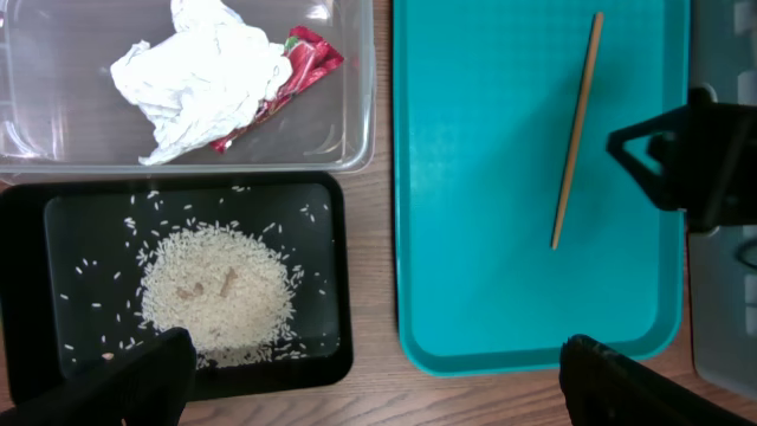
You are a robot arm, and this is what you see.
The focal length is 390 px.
The gripper needs to line up with the chopstick; what side-to-side move does that take in inches? Roughly is fine.

8 in right to line up with the chopstick.

What's the distance between the gripper's fingertips and the black tray @ (x=62, y=218) in inches? Roughly is fine.

Close to 14 in.

How far to the left or right of where the gripper is pointing is the teal tray @ (x=498, y=295) in inches? Roughly is fine.

Should be 5 in right.

